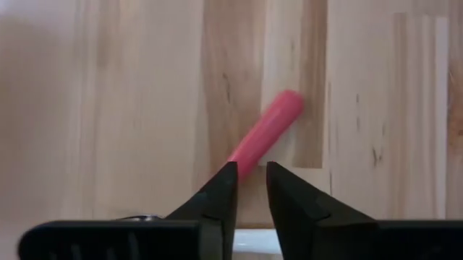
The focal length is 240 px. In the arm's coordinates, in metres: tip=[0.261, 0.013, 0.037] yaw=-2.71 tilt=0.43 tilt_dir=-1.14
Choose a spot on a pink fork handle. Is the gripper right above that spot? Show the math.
Pink fork handle: at (264, 135)
Going straight down, the gripper lands at: (249, 167)
Error right in the image ~ 0.010 m
Error up in the image ~ 0.021 m
Image right, in the arm's axes = (cos(yaw), sin(yaw)) = (cos(-2.71), sin(-2.71)) = (-0.908, -0.418)
Image up, in the arm's axes = (-sin(yaw), cos(yaw)) = (0.418, -0.908)
Move = error right * image right + error up * image up = 0.010 * (-0.908, -0.418) + 0.021 * (0.418, -0.908) = (0.000, -0.023) m
Target = tip + move = (0.261, 0.013) + (0.000, -0.023) = (0.261, -0.010) m
Length of the move = sqrt(0.000**2 + (-0.023)**2) = 0.023 m
Lined up (within 0.02 m)? 0.023 >= 0.02, so no
